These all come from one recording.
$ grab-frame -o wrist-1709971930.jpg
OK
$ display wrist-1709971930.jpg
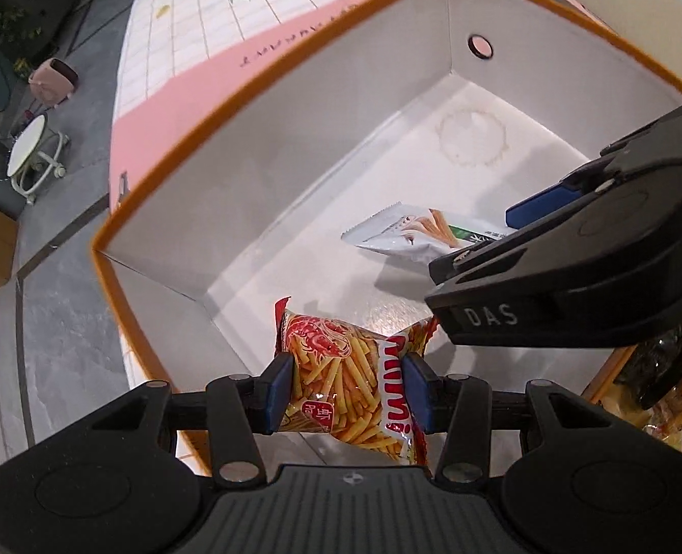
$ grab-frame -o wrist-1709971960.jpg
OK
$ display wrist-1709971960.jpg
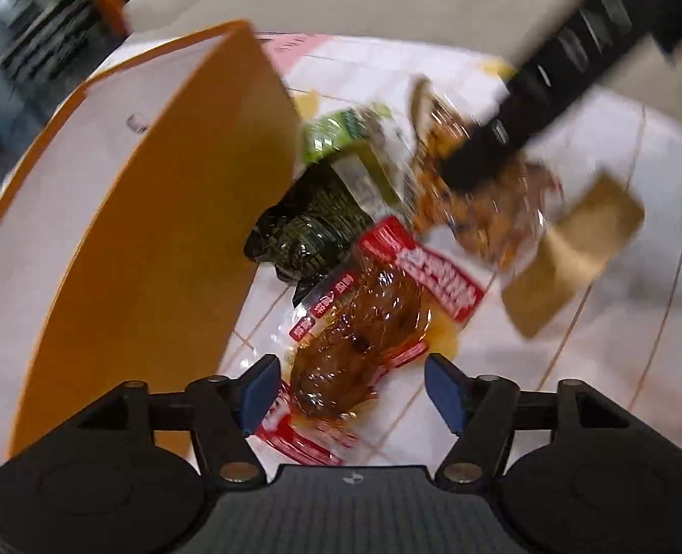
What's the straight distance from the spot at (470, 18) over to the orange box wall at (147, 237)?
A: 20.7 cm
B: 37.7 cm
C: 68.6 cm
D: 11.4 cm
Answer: B
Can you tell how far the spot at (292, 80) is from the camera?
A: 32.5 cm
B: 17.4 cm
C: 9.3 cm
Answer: A
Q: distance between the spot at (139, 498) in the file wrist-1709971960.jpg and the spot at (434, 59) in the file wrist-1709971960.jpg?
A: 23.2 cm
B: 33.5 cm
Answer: B
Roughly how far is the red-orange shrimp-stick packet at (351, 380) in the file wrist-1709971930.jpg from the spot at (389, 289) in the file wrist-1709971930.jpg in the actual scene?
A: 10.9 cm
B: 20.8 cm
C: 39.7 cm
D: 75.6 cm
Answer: A
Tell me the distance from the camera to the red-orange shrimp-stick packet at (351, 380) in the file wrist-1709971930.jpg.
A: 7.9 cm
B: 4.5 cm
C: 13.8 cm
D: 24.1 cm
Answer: C
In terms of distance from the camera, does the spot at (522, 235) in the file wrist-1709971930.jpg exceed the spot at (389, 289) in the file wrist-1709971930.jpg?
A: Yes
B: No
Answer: B
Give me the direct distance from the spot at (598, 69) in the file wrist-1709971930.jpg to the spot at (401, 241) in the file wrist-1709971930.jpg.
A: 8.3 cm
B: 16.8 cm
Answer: B
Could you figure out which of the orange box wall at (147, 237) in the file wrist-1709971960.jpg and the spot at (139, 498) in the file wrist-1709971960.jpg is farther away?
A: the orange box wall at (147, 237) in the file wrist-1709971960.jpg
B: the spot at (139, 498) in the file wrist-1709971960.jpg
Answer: A
